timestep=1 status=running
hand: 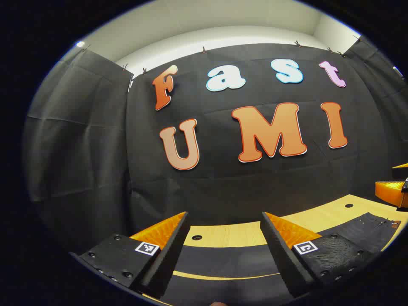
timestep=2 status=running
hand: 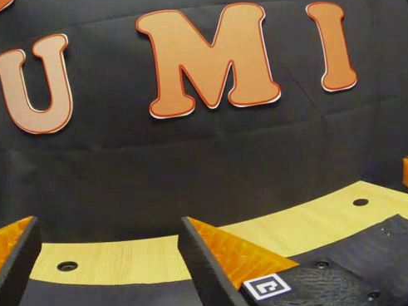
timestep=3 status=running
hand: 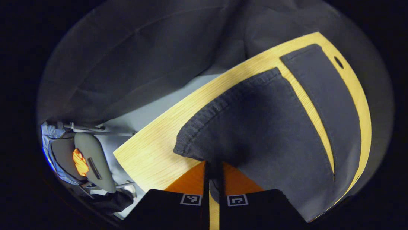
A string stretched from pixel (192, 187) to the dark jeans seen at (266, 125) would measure 13.4 cm.
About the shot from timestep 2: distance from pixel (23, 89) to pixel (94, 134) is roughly 31.0 cm
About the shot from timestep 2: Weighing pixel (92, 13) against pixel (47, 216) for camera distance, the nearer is pixel (92, 13).
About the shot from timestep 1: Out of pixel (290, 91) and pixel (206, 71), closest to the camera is pixel (290, 91).
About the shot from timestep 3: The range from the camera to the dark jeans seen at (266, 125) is 15.4 cm.
